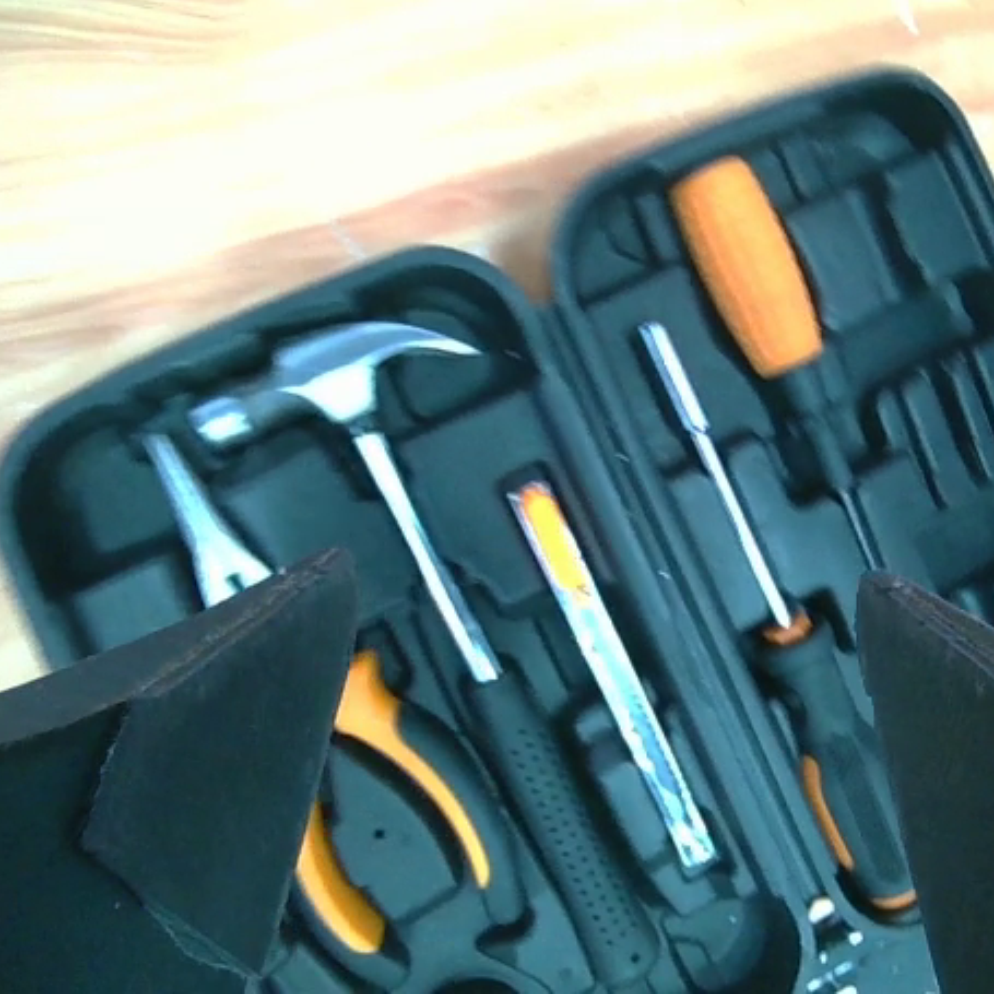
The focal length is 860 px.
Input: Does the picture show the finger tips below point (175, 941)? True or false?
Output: False.
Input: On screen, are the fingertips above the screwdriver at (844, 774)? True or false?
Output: True.
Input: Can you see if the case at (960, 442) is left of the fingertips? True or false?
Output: False
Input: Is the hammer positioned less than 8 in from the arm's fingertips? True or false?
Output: True
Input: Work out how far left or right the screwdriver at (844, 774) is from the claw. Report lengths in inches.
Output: Measured left/right from the fingertips, the screwdriver at (844, 774) sits 2.8 in to the right.
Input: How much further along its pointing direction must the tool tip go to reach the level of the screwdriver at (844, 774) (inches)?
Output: Moving straight along its axis, the tool tip reaches the level of the screwdriver at (844, 774) after 0.6 in.
